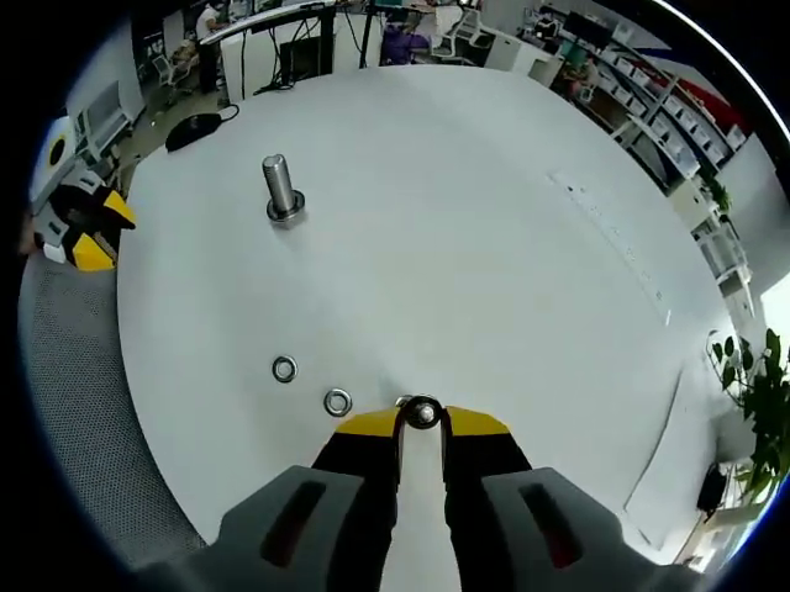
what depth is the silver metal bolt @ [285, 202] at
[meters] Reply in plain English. 0.192 meters, roughly.
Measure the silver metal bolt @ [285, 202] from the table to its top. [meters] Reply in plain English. It's 0.068 meters tall.
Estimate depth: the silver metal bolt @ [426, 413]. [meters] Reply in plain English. The silver metal bolt @ [426, 413] sits about 0.121 meters away.
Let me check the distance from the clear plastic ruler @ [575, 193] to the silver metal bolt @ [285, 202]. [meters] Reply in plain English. Approximately 0.385 meters.
